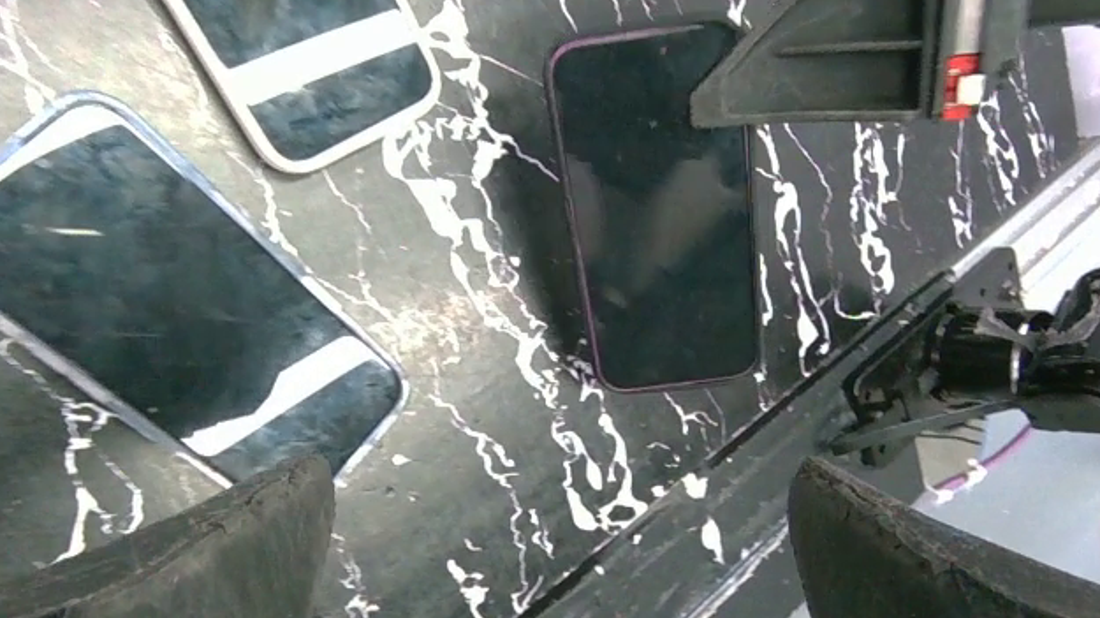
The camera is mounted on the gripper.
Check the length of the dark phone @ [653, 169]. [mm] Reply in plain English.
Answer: Judging from the image, the dark phone @ [653, 169] is about 148 mm long.
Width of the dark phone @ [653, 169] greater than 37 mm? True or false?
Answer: true
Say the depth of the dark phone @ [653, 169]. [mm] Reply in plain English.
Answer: The depth of the dark phone @ [653, 169] is 296 mm.
